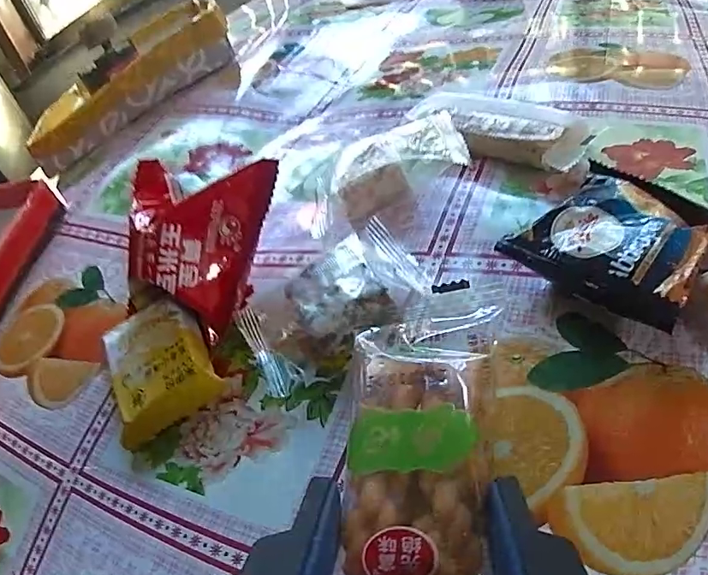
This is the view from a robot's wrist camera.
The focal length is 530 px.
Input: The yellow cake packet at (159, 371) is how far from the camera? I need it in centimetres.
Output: 18.8 cm
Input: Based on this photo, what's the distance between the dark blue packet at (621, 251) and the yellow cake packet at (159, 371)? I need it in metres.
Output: 0.166 m
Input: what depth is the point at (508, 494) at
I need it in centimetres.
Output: 10.1 cm
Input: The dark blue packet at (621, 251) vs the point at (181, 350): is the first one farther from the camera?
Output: no
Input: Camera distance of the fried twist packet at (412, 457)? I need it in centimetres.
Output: 11.4 cm
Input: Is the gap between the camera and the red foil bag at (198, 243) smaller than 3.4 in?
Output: no
